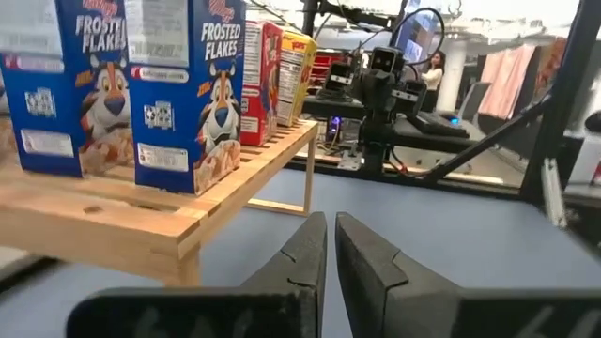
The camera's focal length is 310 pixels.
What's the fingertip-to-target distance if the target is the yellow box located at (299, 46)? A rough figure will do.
334 millimeters
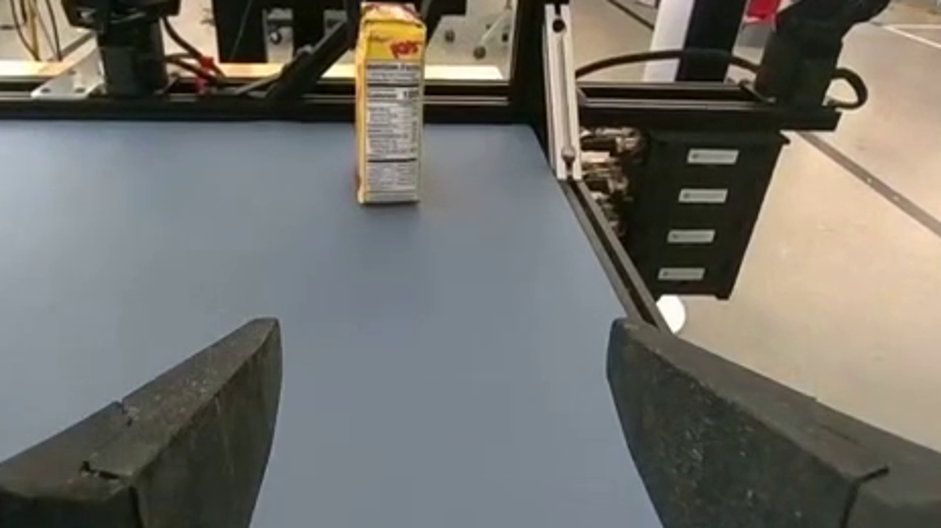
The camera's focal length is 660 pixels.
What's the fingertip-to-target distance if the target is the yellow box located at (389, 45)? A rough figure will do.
317 millimeters
